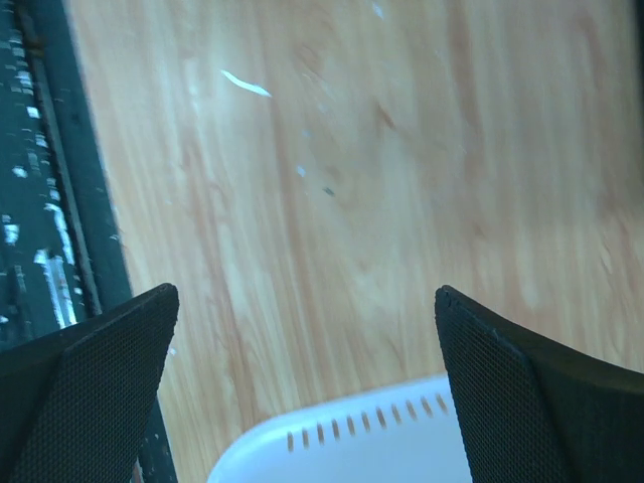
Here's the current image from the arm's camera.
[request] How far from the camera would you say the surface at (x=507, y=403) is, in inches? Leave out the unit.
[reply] 3.6
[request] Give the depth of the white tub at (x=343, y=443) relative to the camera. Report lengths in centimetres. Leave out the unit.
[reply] 30.8
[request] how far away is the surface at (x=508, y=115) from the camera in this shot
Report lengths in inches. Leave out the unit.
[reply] 12.5
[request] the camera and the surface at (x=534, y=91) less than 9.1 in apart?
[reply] Nope
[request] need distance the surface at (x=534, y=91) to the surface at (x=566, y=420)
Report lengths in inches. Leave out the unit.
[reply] 12.1
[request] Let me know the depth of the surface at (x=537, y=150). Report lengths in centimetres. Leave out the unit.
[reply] 32.1
